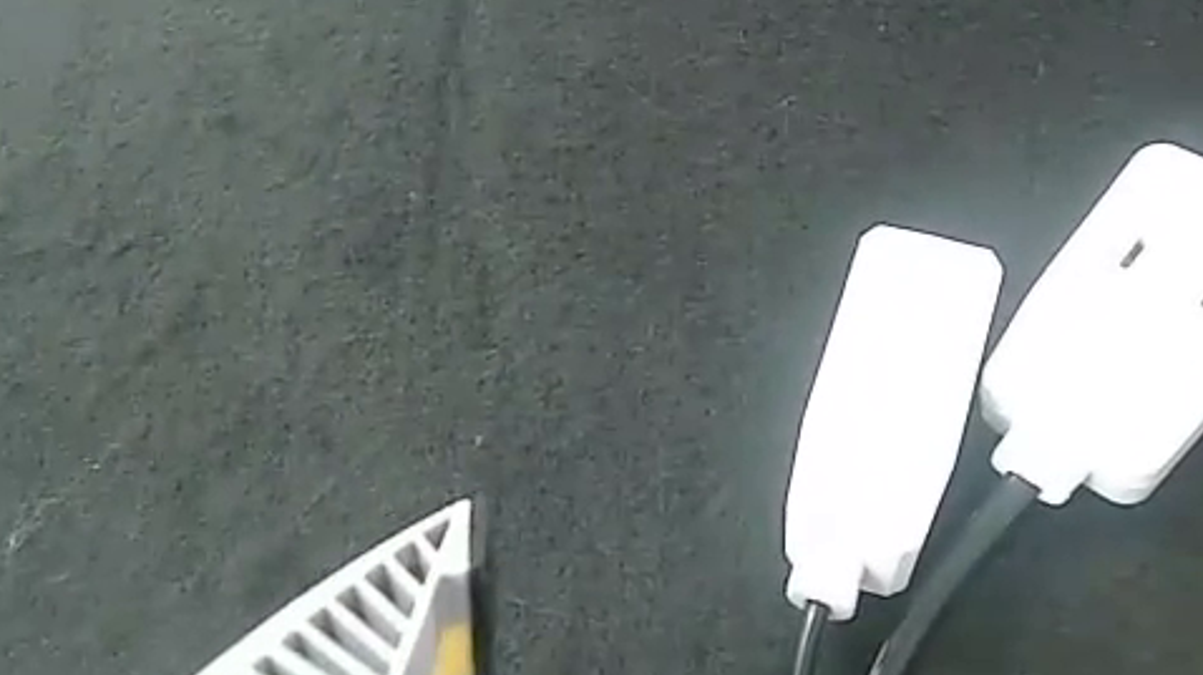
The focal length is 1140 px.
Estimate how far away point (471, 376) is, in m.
0.216
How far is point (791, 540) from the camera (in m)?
0.167
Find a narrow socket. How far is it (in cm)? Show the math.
Pixel: (894, 411)
Edge pixels: (832, 618), (933, 236)
Span in the image = √((933 - 832)² + (618 - 236)²) = 395 px
True span ≈ 6.0 cm
Depth = focal length · true span / span in the image = 1140 · 6.0 / 395 = 17.3 cm
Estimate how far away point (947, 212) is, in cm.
21.0
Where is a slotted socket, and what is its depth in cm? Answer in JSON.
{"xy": [1158, 321], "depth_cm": 16.9}
